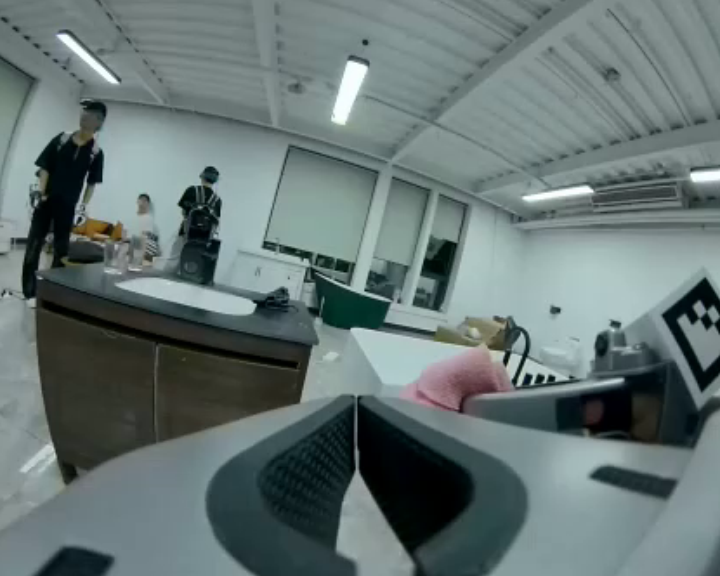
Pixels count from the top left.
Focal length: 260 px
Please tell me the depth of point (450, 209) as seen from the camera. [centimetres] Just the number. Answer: 464.6
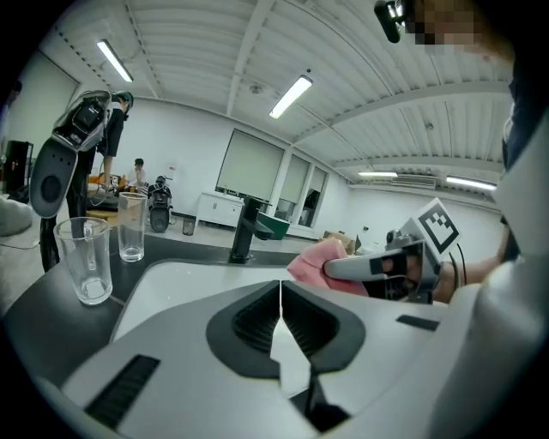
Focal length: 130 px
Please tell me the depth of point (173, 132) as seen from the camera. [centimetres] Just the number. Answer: 230.0
